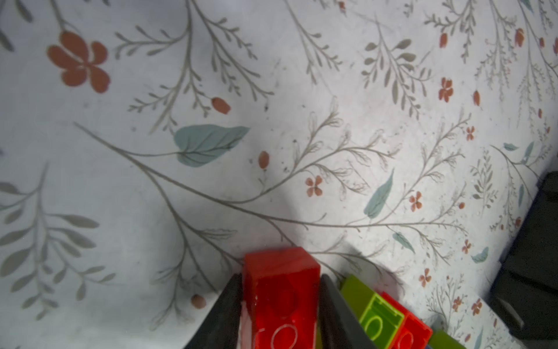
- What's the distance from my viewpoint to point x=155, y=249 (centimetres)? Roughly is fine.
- 9 centimetres
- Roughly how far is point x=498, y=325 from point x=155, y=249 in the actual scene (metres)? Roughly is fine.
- 0.34 metres
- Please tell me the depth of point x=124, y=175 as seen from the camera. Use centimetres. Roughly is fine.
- 8 centimetres
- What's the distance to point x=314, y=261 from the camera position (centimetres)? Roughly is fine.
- 9 centimetres
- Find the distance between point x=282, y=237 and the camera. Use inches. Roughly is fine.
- 4 inches
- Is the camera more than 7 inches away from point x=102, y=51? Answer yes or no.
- no
